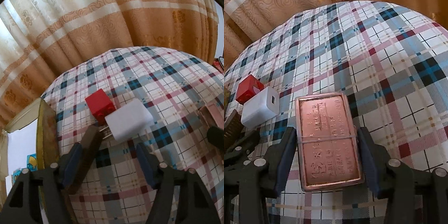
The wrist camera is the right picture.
Exceeds 0.84 inches in width: the flat copper-coloured metal case @ column 328, row 140?
Answer:
Yep
Which is closer: the charger @ column 260, row 108, the red block @ column 248, row 89?
Answer:
charger
